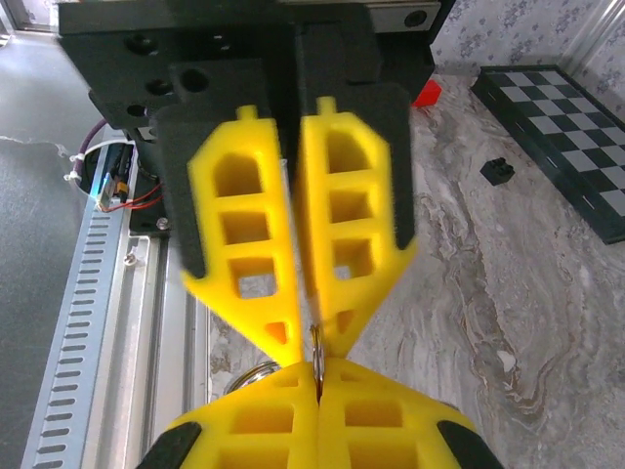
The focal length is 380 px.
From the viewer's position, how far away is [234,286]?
0.288 feet

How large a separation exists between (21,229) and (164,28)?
15.82 inches

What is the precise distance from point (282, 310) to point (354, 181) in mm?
34

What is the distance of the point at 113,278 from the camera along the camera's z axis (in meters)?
0.368

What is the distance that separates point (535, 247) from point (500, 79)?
12.93 inches

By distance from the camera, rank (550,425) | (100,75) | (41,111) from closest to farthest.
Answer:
(100,75)
(550,425)
(41,111)

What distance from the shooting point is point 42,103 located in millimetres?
490

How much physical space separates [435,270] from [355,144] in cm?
37.4

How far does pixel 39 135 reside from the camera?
45.8cm

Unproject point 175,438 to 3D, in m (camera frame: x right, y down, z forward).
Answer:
(-0.022, 0.032, 0.060)

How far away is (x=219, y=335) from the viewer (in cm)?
35.1

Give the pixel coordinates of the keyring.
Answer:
[314,344]

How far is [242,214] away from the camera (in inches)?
3.38

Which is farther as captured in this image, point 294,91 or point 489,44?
point 489,44

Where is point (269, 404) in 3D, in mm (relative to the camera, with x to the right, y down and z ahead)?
(-8, 32, 72)

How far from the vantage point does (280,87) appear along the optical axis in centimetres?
10.4

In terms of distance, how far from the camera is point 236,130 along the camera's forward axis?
84 mm

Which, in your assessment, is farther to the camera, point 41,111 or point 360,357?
point 41,111
